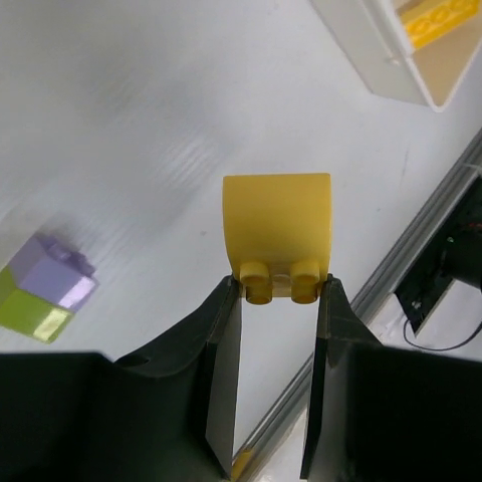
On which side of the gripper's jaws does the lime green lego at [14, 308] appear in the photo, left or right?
Left
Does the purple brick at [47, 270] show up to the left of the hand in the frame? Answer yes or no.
Yes
